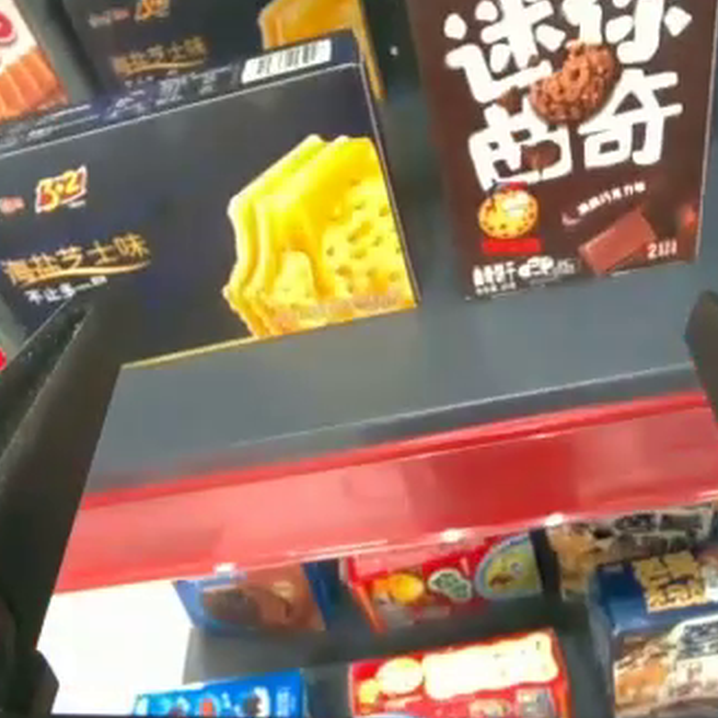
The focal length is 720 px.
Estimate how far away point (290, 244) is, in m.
0.270
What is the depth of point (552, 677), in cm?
49.5
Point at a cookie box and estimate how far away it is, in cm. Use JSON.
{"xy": [563, 36], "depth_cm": 21.5}
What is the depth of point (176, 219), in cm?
26.2
